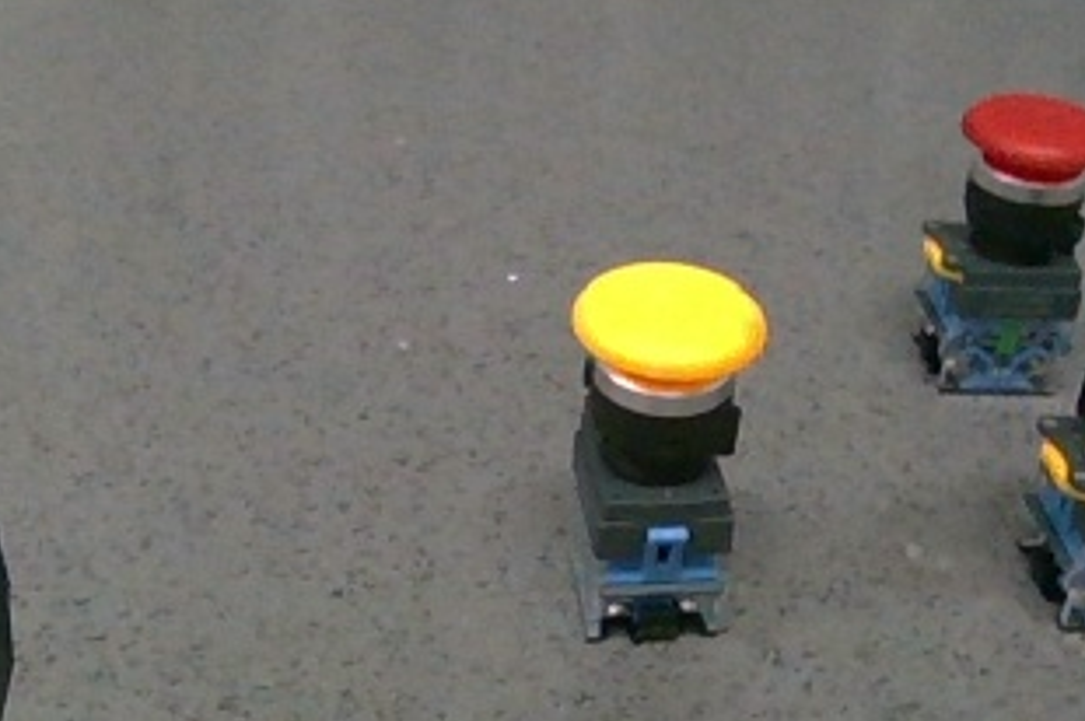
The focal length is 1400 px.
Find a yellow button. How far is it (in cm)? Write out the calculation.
Location: (666, 323)
Edge pixels: (575, 323), (764, 323)
Apparent span = 764 - 575 = 189 px
Actual span: about 3.7 cm
Distance from the camera = focal length * actual span / apparent span = 1400 * 3.7 / 189 = 27.4 cm
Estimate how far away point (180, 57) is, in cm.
59.8
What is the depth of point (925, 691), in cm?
29.0
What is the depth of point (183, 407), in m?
0.38
